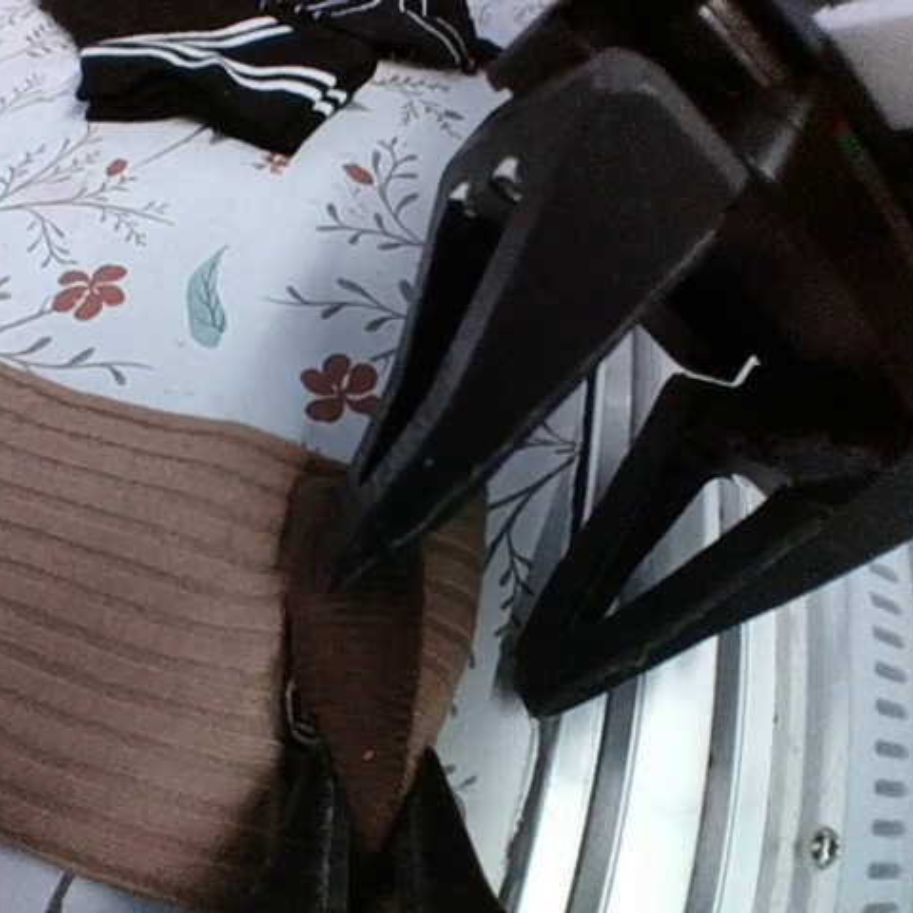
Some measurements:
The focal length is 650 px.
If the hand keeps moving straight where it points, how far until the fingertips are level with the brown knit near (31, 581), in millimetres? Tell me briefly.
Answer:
Something like 16 millimeters.
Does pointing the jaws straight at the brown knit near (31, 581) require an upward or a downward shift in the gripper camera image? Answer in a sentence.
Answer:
Shift up.
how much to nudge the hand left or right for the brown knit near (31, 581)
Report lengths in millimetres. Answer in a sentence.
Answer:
My estimate is 57 millimeters left.
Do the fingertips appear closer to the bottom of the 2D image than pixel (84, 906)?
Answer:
No.
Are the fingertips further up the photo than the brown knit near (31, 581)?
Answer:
No.
